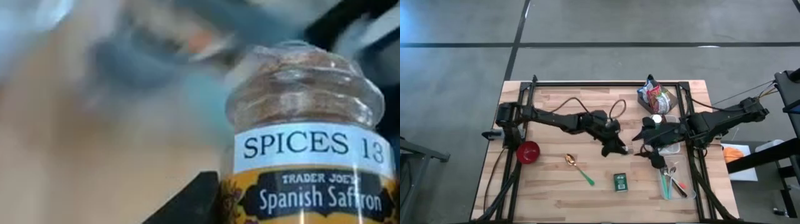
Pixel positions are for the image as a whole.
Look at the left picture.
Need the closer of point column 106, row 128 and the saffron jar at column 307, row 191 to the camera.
Going with the saffron jar at column 307, row 191.
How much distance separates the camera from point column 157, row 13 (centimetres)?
Estimated at 44.2cm.
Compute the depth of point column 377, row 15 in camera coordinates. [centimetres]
Roughly 50.0cm.
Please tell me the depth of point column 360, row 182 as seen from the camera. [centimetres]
8.6cm from the camera.
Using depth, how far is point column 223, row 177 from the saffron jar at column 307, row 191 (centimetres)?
About 2.1cm, straight-line.
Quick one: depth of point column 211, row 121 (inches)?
Estimated at 15.5in.
